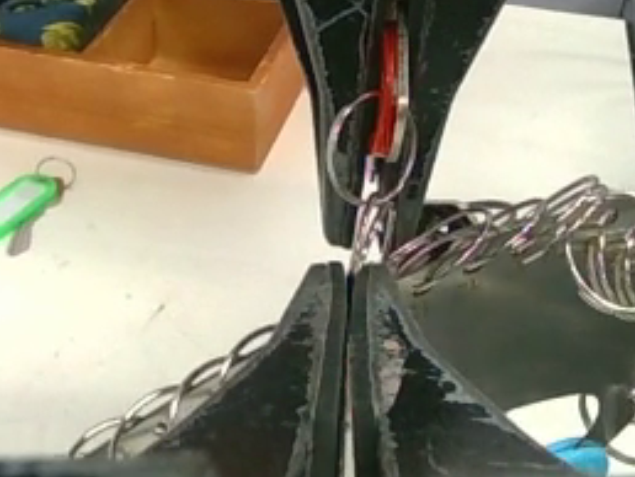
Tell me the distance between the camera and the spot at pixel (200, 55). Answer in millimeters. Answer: 526
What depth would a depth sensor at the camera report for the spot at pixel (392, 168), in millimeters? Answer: 163
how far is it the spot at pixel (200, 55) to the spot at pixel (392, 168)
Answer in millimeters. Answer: 381
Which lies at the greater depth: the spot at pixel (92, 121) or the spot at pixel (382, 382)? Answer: spot at pixel (92, 121)
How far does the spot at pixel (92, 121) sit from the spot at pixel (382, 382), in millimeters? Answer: 395
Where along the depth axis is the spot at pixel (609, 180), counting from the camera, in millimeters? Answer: 479
